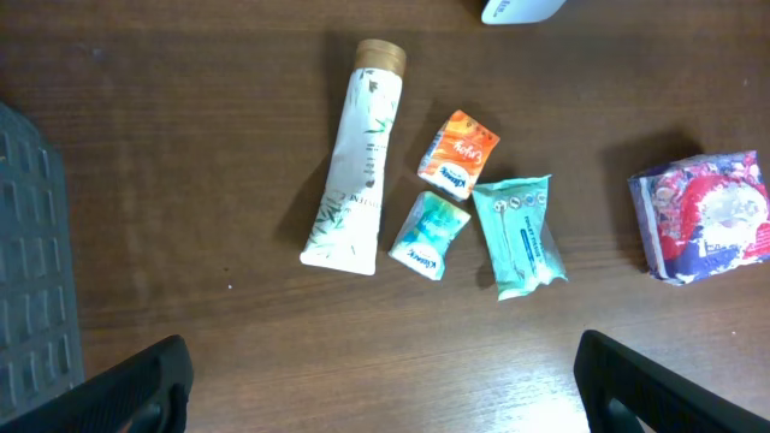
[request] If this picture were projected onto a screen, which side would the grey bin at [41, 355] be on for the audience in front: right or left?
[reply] Left
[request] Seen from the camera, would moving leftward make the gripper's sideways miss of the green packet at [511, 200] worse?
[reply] Yes
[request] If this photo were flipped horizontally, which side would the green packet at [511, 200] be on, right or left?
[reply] Left
